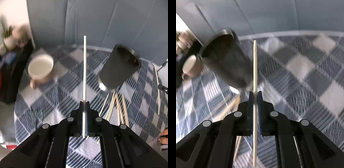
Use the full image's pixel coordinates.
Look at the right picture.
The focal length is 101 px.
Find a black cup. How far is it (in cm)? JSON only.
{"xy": [227, 59], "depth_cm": 20.9}
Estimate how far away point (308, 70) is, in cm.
27.4
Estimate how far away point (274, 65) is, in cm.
32.8
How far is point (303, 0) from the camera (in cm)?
23.8
